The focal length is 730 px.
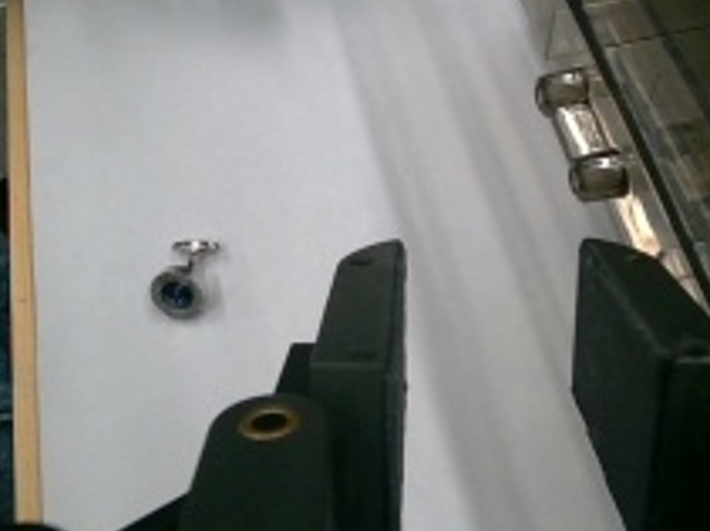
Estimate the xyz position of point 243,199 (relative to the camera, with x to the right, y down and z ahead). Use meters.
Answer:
(-0.040, -0.024, 0.273)

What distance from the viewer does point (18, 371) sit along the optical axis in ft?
0.894

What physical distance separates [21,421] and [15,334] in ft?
0.114

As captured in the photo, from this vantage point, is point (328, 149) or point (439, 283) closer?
point (439, 283)

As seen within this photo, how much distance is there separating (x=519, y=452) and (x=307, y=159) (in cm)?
13.2

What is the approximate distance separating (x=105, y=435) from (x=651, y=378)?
0.205 m

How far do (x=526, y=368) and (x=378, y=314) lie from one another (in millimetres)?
161

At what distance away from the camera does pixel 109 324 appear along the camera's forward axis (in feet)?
0.846

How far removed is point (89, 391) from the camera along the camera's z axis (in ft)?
0.813

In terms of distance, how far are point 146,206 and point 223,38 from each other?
0.083 m

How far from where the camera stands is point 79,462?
0.238m

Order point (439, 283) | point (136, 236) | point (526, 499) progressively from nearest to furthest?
point (526, 499) < point (439, 283) < point (136, 236)

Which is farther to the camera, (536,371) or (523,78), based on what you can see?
(523,78)

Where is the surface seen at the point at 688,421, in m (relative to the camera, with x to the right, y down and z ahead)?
(0.033, 0.016, 0.070)

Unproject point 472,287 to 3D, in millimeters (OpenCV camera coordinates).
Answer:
(41, 8, 249)

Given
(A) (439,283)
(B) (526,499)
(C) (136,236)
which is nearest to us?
(B) (526,499)

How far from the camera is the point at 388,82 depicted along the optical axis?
291mm

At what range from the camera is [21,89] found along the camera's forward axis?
12.41 inches

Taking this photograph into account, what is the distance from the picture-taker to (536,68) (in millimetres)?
287

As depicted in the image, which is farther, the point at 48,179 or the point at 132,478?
the point at 48,179

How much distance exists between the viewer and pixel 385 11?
308 millimetres

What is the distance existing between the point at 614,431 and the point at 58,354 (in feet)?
0.704

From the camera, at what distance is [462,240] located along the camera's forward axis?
257 mm
